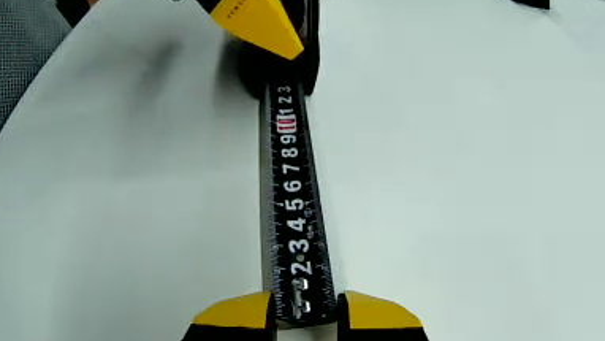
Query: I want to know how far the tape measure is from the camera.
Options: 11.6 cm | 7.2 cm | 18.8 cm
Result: 11.6 cm
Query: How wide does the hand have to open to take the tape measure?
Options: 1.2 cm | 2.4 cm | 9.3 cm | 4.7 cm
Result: 2.4 cm
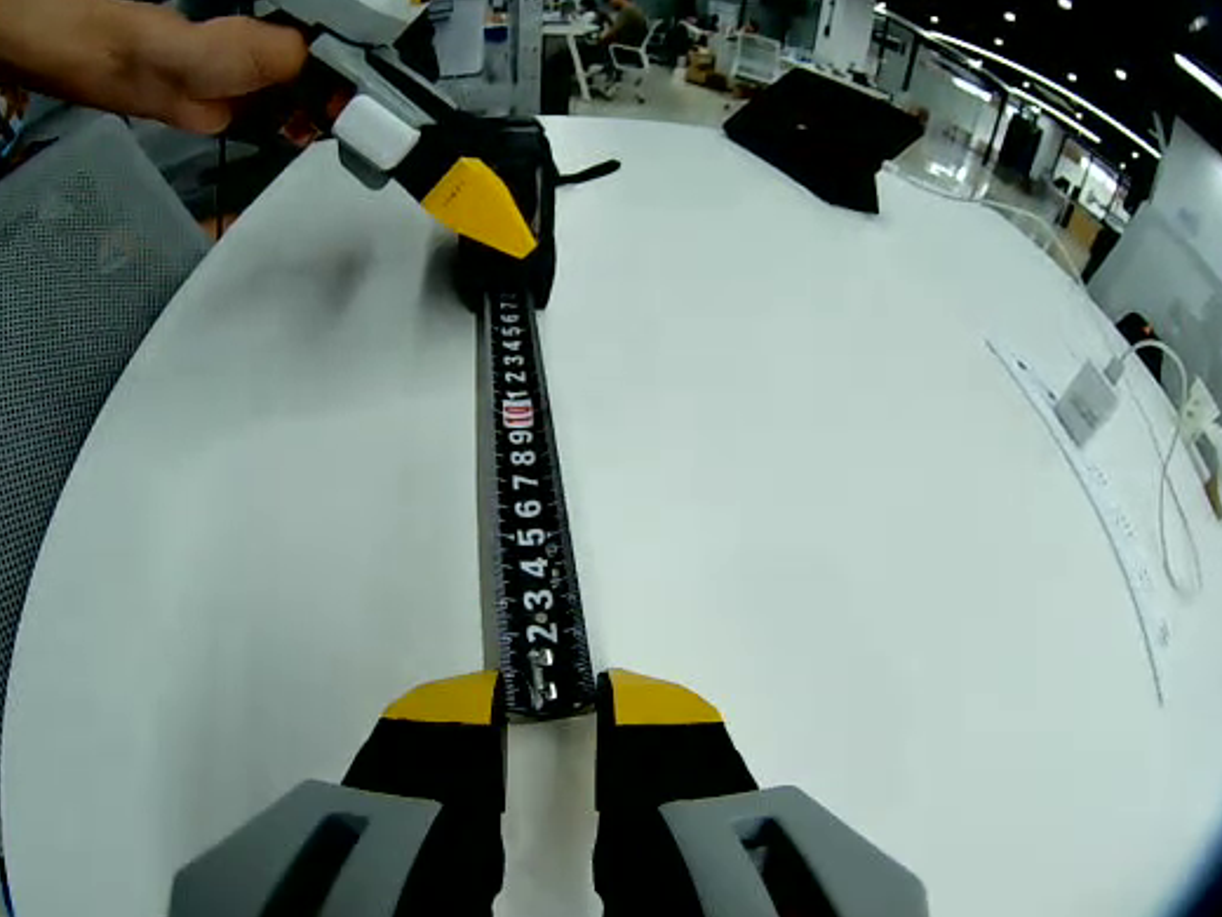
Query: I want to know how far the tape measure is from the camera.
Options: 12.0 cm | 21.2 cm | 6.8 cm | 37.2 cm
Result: 12.0 cm
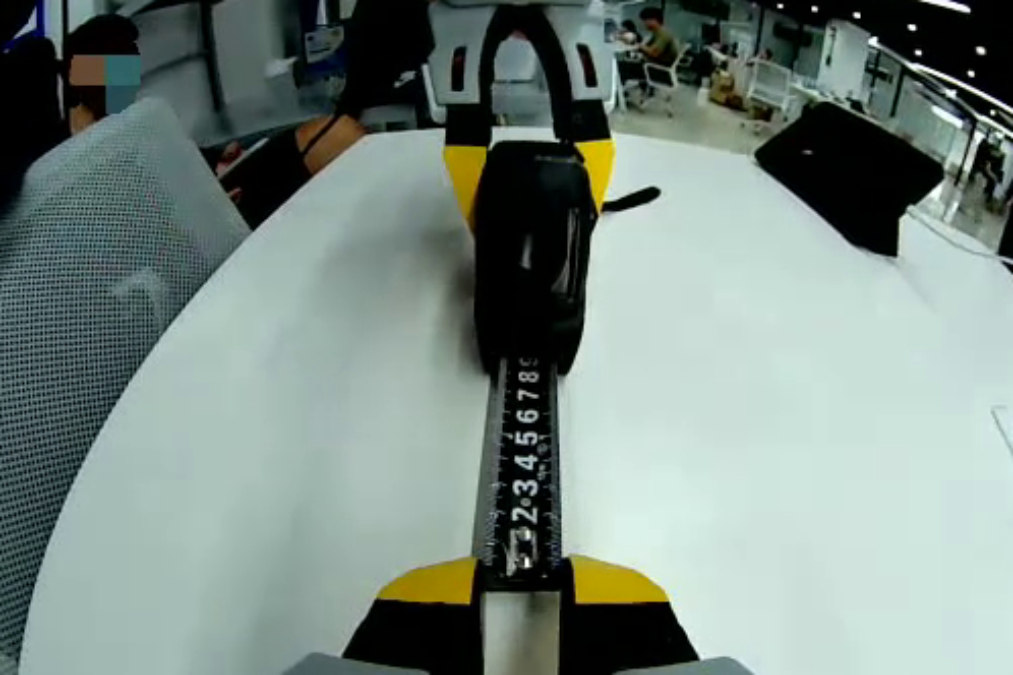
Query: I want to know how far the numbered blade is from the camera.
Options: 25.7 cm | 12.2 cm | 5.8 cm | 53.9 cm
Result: 12.2 cm
